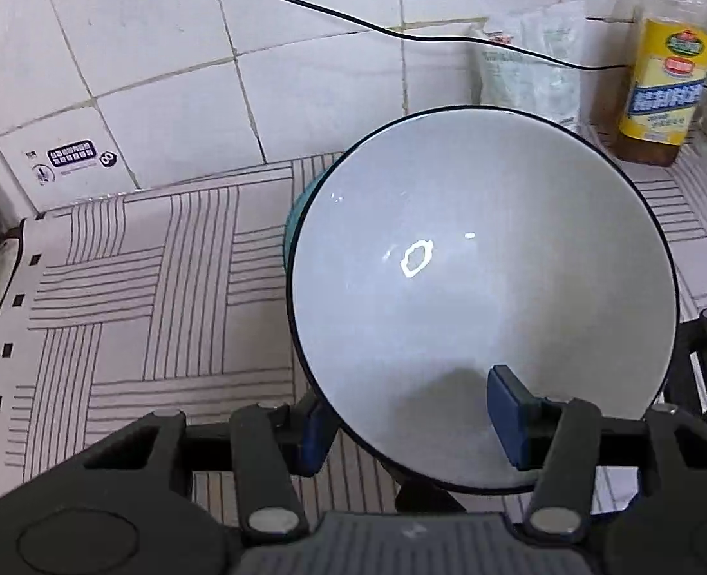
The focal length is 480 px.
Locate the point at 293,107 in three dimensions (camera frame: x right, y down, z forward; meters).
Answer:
(-0.061, -0.173, 0.442)

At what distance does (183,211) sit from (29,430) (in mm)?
264

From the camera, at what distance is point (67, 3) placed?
12.32 inches

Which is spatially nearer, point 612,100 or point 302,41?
point 302,41

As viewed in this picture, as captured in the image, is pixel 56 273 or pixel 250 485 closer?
pixel 250 485

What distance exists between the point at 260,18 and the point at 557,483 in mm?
411

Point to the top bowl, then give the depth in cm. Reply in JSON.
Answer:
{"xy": [483, 284], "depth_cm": 16.9}

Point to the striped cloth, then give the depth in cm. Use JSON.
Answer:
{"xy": [149, 297], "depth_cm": 40.9}

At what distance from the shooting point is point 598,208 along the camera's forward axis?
149 millimetres

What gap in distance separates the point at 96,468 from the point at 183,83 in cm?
41.4

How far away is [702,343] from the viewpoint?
16.7 centimetres

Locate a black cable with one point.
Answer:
(373, 28)

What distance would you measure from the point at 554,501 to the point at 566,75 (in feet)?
1.36

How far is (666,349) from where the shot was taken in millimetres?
126

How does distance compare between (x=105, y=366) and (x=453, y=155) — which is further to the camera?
(x=105, y=366)

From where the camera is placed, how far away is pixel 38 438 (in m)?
0.34

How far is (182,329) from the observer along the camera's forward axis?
0.39m

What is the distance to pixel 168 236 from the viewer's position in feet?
1.47

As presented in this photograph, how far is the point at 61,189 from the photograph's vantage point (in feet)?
1.58

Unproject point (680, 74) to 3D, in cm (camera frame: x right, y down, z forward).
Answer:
(29.2, -19.4, 33.0)
